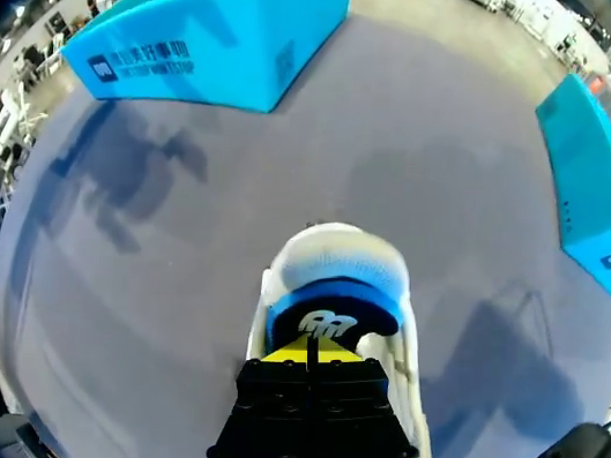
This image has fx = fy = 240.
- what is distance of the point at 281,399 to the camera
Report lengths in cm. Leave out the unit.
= 6.2
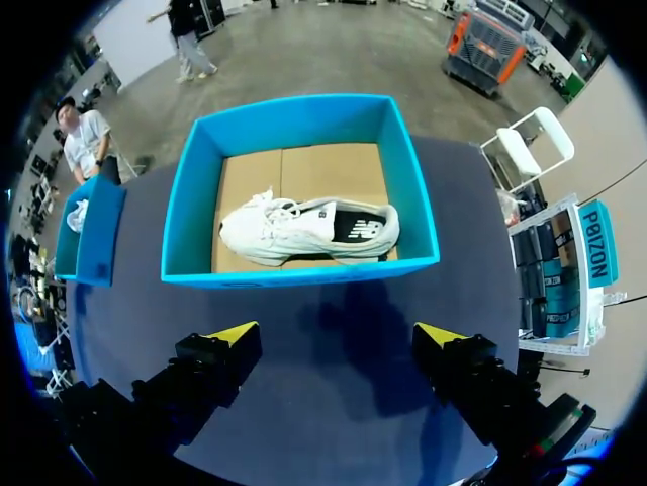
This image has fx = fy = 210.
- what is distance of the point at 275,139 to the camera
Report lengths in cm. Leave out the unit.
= 38.7
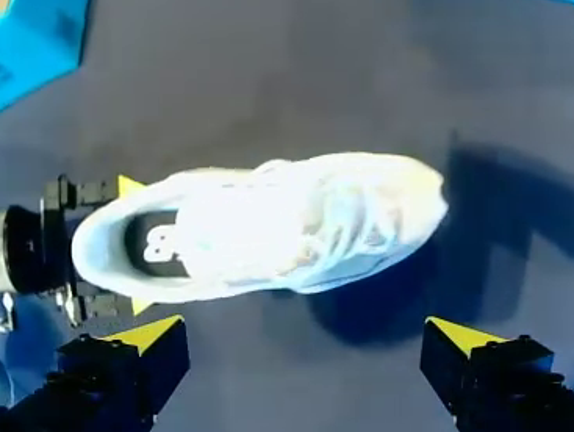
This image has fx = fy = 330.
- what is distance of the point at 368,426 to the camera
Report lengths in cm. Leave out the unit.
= 28.5
